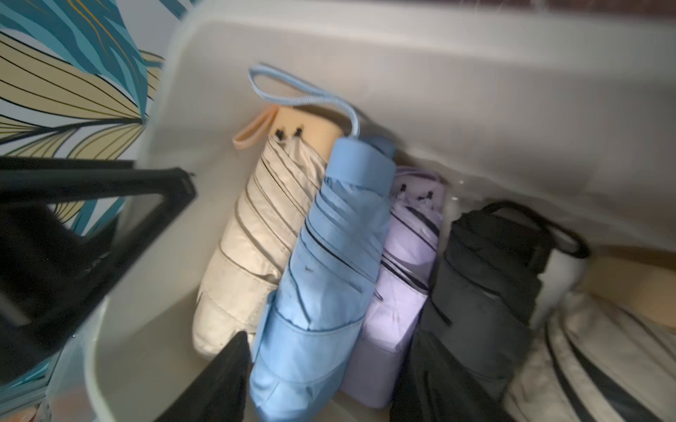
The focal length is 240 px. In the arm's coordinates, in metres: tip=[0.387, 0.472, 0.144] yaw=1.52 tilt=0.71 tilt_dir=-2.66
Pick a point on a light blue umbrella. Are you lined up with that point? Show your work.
Light blue umbrella: at (330, 255)
Going straight down, the gripper lands at: (364, 313)
Gap right in the image ≈ -0.014 m
Gap up in the image ≈ 0.031 m
Image right, in the arm's axes = (cos(yaw), sin(yaw)) = (cos(1.52), sin(1.52)) = (0.051, 0.999)
Image up, in the arm's axes = (-sin(yaw), cos(yaw)) = (-0.999, 0.051)
Move = gap right · image right + gap up · image up = -0.014 · (0.051, 0.999) + 0.031 · (-0.999, 0.051) = (-0.032, -0.012) m
New position = tip + move = (0.387, 0.472) + (-0.032, -0.012) = (0.355, 0.460) m
Distance to move = √((-0.032)² + (-0.012)²) = 0.034 m
Lined up (within 0.02 m)? 0.034 ≥ 0.02, so no
